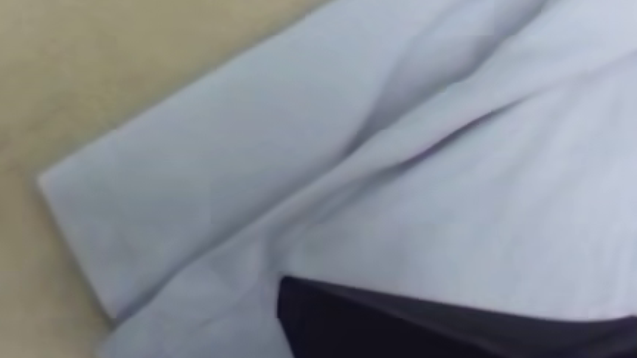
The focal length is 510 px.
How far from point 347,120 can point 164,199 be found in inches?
2.36

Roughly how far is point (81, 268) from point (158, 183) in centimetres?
3.5

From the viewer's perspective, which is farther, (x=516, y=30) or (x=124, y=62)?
(x=516, y=30)

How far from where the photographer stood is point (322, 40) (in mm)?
161

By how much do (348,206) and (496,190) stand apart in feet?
0.215

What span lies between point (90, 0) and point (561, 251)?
0.664ft

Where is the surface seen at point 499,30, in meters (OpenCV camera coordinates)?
(0.080, -0.059, 0.200)

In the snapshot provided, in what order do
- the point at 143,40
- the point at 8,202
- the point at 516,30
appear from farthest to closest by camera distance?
1. the point at 516,30
2. the point at 143,40
3. the point at 8,202

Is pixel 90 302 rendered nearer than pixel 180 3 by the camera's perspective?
Yes

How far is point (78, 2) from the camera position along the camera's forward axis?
5.77 inches

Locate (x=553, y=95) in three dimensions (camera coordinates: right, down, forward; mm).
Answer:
(104, -33, 200)

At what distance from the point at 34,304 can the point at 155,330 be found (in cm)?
4.0

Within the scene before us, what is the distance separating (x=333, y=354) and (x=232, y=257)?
5.1 cm

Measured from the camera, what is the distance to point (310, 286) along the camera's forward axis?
98 mm

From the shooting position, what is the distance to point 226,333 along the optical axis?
0.129 m

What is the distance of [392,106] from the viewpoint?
172 millimetres

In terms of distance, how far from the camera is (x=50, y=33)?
14.2 cm

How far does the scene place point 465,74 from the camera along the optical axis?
189 millimetres

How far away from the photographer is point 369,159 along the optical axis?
6.11 inches

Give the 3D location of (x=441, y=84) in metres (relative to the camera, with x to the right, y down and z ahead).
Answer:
(0.048, -0.033, 0.185)

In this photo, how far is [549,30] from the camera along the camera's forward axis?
200 mm

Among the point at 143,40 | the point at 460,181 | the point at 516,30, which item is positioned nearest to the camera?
the point at 143,40
